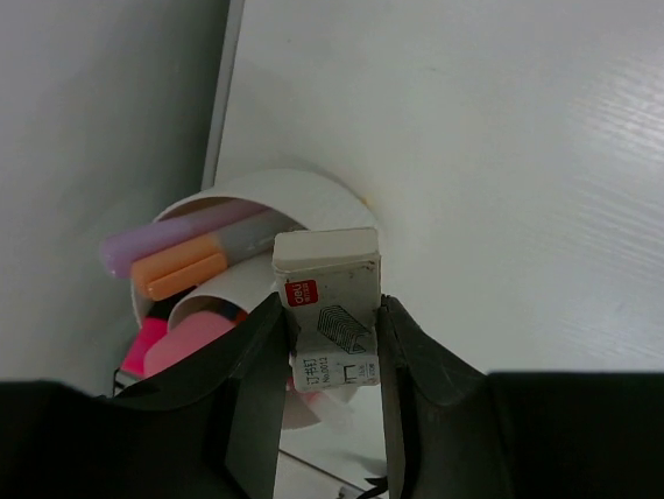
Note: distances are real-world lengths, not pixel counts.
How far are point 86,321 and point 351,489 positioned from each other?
27.9 centimetres

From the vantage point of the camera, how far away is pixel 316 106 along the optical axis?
295 mm

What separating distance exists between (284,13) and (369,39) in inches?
2.23

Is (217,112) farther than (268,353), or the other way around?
(217,112)

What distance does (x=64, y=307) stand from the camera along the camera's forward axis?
384 mm

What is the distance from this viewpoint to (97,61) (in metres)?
0.314

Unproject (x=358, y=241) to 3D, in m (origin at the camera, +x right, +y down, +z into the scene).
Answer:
(0.007, -0.002, 0.127)

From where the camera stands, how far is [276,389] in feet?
0.415

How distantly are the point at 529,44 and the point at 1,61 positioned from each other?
0.292 meters

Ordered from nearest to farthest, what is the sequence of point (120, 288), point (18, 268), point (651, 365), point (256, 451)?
point (256, 451)
point (651, 365)
point (18, 268)
point (120, 288)

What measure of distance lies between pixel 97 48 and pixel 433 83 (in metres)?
0.225

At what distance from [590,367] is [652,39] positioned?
7.88 inches

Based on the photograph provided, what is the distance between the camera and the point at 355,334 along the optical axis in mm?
137

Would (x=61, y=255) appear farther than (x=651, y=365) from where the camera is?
Yes

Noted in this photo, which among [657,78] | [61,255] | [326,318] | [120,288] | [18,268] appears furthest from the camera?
[120,288]

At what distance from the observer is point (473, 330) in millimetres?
313

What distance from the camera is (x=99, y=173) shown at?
358 millimetres

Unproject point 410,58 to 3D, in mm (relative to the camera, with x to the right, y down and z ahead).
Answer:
(46, -112, 266)

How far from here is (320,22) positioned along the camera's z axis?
0.275m

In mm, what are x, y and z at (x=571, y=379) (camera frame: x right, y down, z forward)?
(18, 10, 33)

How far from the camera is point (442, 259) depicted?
0.303 metres

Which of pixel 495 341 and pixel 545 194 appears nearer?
pixel 545 194

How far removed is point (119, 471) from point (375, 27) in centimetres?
26.9
